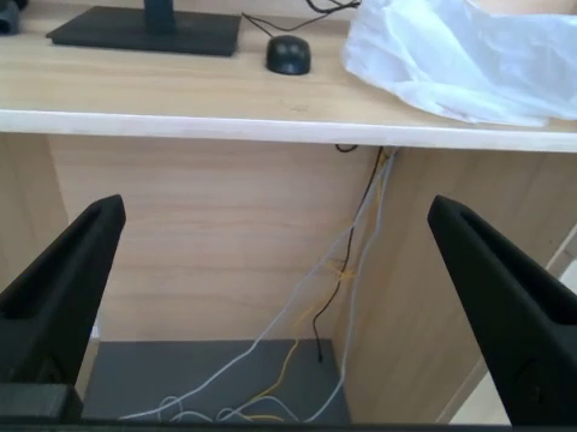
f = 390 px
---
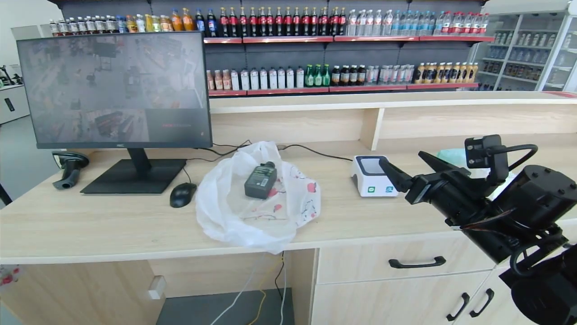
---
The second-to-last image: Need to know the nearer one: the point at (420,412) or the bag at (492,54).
bag at (492,54)
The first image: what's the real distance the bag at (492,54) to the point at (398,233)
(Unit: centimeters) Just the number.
52.2
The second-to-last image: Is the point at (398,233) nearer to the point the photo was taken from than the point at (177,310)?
yes
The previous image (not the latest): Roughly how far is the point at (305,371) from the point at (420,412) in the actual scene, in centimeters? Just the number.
40.0
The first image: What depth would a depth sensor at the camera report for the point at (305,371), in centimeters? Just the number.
110.4
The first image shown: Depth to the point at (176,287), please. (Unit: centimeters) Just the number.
100.5
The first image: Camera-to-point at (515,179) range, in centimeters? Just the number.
54.4
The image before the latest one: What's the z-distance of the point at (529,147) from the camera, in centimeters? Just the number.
38.4
